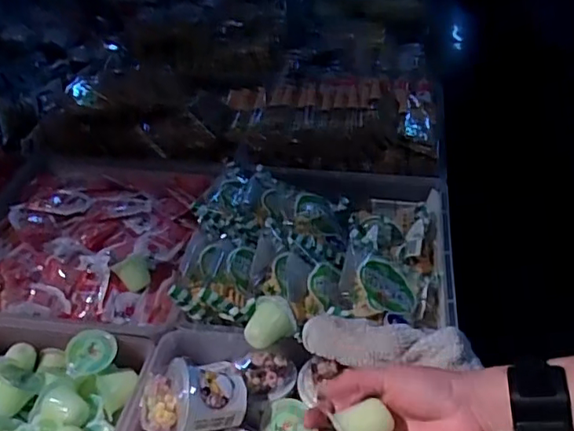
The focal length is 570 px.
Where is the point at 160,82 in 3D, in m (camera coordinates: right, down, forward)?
(-0.204, -0.214, 0.913)

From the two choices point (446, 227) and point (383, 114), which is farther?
point (383, 114)

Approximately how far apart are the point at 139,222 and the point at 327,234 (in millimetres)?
244

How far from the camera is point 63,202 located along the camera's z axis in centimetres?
75.8

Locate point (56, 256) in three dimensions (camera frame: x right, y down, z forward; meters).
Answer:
(-0.277, 0.049, 0.678)

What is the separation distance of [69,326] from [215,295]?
16.9 cm

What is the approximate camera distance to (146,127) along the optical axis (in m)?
0.845

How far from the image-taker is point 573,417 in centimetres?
36.5

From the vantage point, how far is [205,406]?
472 millimetres

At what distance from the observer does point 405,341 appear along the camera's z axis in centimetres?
49.5

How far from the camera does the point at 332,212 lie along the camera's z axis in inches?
29.93

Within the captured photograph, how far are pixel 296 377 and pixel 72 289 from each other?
28.5cm

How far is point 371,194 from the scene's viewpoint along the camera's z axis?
0.801 m

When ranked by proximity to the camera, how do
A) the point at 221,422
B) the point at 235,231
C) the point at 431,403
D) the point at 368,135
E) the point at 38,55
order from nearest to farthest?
1. the point at 431,403
2. the point at 221,422
3. the point at 235,231
4. the point at 368,135
5. the point at 38,55

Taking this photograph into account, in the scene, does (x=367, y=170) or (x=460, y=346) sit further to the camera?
(x=367, y=170)

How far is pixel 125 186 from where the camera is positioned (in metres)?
0.798

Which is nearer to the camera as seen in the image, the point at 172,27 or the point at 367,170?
the point at 367,170

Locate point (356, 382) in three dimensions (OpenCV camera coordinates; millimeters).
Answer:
(50, 122, 413)

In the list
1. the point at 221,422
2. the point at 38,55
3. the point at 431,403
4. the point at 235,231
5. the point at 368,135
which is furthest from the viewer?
the point at 38,55

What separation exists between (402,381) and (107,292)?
37.3 cm

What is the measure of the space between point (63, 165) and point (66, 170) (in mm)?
12

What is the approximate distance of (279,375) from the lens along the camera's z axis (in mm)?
534

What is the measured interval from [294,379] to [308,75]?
649mm
